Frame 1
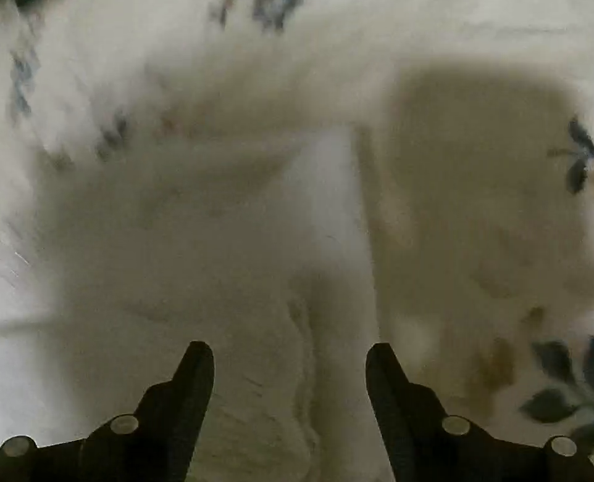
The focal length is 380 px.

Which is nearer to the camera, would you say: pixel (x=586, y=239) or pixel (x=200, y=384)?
pixel (x=200, y=384)
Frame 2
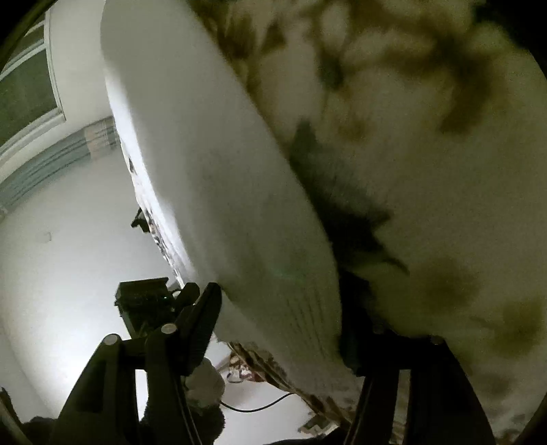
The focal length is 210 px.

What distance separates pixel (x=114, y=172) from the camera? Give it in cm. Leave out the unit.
156
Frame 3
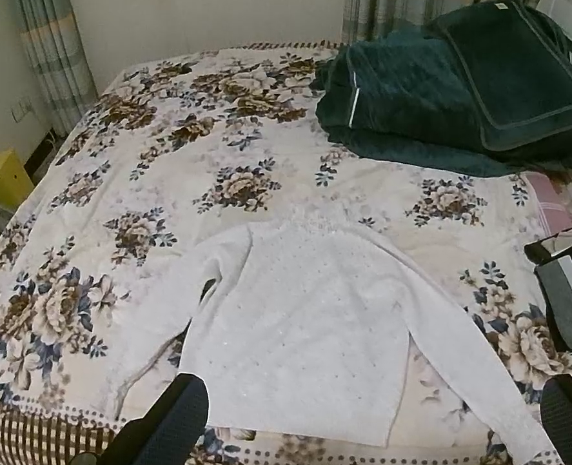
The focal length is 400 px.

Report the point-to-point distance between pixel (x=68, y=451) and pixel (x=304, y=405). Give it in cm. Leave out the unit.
51
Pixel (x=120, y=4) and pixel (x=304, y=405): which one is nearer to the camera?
pixel (x=304, y=405)
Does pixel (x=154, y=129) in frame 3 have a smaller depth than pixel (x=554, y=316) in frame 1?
no
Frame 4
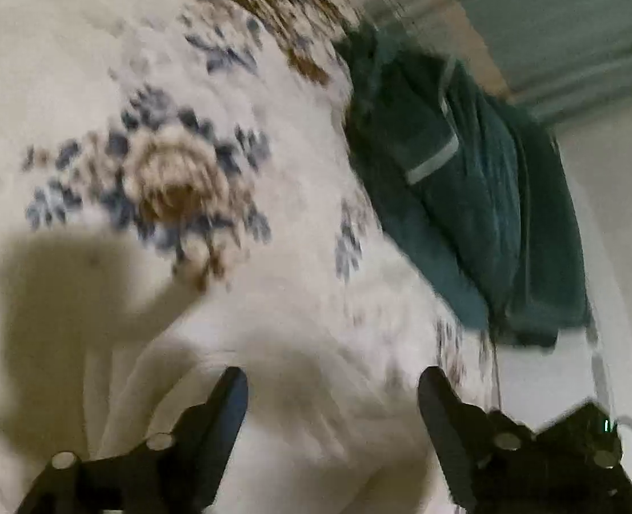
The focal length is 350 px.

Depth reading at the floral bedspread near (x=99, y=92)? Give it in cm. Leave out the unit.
24
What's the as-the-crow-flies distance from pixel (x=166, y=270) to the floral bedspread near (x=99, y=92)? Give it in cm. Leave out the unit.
17
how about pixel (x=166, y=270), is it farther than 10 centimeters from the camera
yes
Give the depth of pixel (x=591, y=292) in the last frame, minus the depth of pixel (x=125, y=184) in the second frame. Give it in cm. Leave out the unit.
-74
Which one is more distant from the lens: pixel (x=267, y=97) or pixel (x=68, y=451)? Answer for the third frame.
pixel (x=267, y=97)
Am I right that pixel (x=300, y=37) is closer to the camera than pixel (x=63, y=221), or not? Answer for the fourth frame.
no
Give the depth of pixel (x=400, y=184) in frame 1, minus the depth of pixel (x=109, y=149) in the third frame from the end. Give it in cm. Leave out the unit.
-130
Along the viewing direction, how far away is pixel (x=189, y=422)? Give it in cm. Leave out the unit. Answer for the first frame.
8
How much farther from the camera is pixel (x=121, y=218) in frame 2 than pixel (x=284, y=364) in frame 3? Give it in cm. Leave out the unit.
82
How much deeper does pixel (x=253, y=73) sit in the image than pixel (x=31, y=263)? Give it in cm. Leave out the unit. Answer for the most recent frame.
24
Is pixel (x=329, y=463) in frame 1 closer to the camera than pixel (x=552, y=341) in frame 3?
yes
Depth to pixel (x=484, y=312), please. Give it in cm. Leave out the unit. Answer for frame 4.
70
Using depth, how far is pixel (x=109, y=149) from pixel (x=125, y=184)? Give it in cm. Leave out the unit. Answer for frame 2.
41
